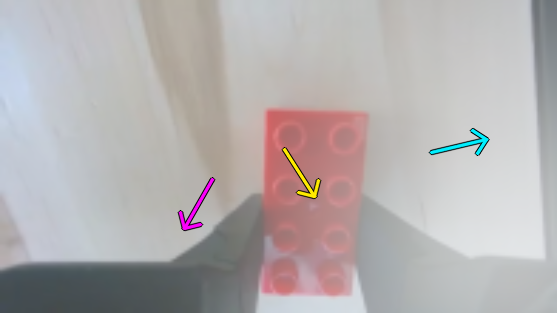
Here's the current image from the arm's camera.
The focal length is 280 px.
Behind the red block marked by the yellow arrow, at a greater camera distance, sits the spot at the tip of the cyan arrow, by 2.6 cm.
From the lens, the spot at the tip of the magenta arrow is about 12.3 cm away.
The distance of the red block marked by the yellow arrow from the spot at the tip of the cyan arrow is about 7.9 cm.
